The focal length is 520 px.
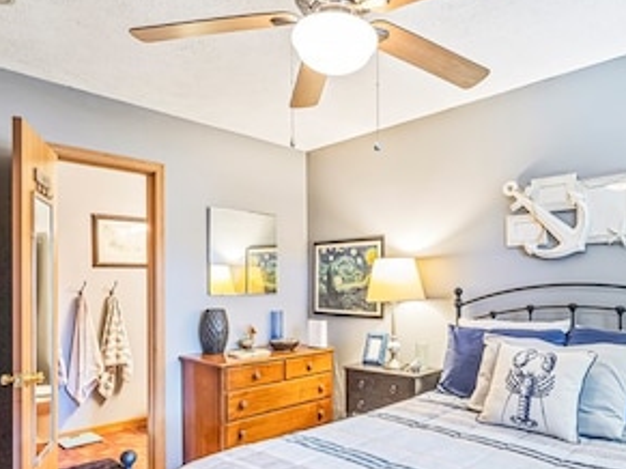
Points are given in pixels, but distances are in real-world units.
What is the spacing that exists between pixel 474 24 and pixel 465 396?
1835 mm

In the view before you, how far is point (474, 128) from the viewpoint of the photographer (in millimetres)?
3514

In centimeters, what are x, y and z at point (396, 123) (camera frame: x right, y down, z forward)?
(64, -79, 397)

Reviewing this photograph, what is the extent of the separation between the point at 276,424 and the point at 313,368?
0.52 m

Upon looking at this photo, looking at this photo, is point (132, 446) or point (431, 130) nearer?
point (431, 130)

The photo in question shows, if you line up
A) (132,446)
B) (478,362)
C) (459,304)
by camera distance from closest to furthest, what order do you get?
(478,362), (459,304), (132,446)

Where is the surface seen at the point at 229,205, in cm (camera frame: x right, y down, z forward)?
(-63, -19, 413)

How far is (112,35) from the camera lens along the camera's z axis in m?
2.72

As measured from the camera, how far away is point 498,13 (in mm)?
2415

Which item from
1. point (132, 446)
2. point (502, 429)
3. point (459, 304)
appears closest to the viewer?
point (502, 429)

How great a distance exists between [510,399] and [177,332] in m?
2.40

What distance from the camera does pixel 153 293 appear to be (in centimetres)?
368

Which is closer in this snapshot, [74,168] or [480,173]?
[480,173]

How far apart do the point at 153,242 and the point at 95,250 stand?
1612 mm

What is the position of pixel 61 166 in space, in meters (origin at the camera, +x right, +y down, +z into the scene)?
(-2.20, -0.55, 4.83)

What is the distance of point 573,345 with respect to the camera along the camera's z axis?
2418 millimetres

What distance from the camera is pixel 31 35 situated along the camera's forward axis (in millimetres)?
2738

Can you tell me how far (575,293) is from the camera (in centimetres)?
292

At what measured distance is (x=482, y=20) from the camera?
2472 millimetres

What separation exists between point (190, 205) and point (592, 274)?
2.70 m

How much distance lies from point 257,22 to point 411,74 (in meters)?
1.42

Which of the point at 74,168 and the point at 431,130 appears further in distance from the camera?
the point at 74,168

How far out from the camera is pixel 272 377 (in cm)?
366
